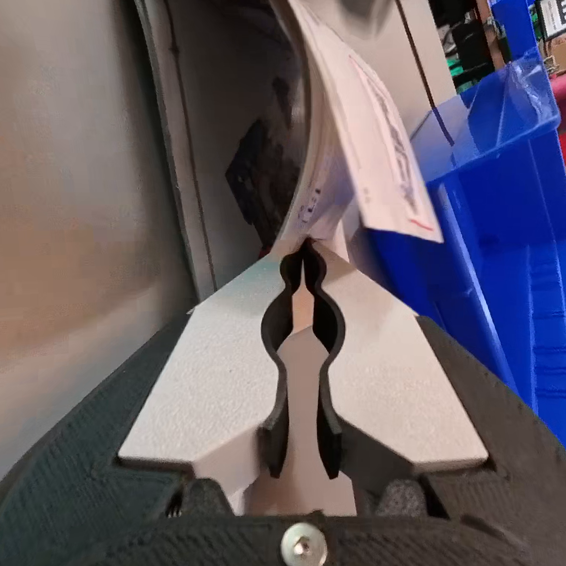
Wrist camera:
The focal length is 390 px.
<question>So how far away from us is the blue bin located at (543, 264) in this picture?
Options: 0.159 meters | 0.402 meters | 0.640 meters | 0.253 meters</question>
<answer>0.402 meters</answer>
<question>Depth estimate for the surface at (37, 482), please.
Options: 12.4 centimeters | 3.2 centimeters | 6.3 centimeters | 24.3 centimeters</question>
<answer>6.3 centimeters</answer>
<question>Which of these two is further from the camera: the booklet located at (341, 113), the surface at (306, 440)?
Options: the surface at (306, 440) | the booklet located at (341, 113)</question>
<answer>the surface at (306, 440)</answer>
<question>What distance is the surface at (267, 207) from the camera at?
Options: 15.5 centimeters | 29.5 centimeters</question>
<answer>15.5 centimeters</answer>
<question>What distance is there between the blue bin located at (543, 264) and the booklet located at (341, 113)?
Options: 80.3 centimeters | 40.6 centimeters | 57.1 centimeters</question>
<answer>40.6 centimeters</answer>
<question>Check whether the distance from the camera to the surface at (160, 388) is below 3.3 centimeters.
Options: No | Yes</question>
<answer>No</answer>
